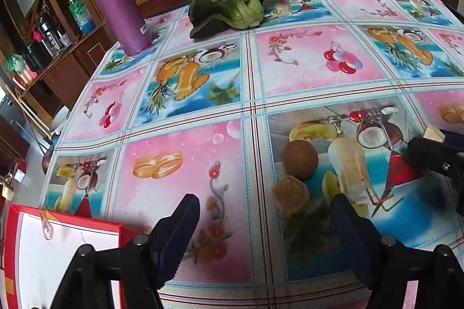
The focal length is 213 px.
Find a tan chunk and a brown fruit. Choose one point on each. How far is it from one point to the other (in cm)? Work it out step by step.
Tan chunk: pixel (290, 193), depth ≈ 12.4 cm
Brown fruit: pixel (300, 159), depth ≈ 13.1 cm
Offset across the image ≈ 2.1 cm
Depth offset = 13.1 - 12.4 = 0.7 cm
Distance = sqrt(offset across the image^2 + depth offset^2) = sqrt(2.1^2 + 0.7^2) = 2.2 cm
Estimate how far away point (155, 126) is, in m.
0.193
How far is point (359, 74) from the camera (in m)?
0.189
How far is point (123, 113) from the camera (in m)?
0.218
